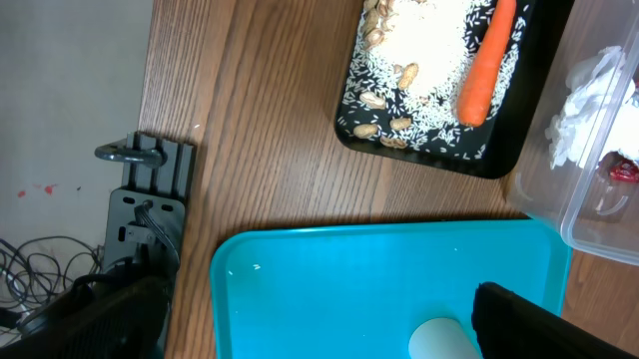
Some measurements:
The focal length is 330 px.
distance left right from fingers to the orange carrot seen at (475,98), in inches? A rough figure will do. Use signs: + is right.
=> +6
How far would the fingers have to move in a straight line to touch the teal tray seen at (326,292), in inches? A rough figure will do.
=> 12
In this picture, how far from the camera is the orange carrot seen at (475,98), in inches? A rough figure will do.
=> 12
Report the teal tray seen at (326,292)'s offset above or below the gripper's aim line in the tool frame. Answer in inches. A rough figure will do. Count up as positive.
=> -8
